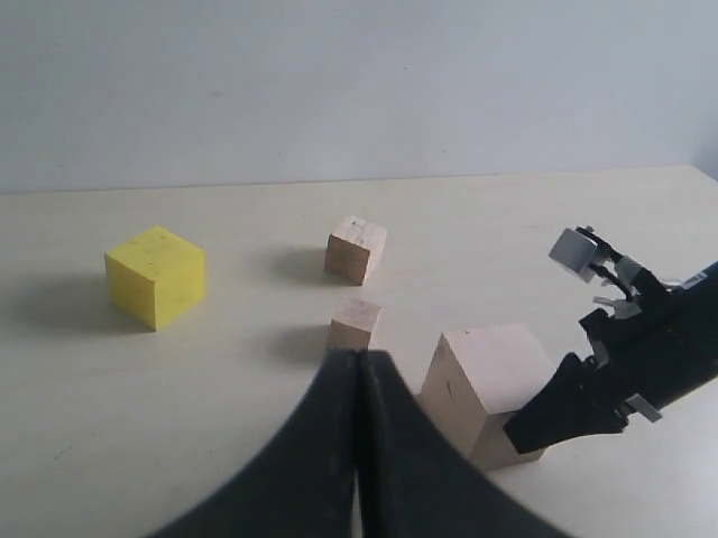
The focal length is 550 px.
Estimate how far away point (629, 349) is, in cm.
33.5
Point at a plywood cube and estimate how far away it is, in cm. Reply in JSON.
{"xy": [355, 246], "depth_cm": 57.7}
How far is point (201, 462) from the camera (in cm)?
40.8
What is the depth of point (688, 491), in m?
0.458
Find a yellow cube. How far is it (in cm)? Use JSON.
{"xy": [155, 269], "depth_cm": 47.7}
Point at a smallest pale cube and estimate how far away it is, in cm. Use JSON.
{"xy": [352, 325], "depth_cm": 49.0}
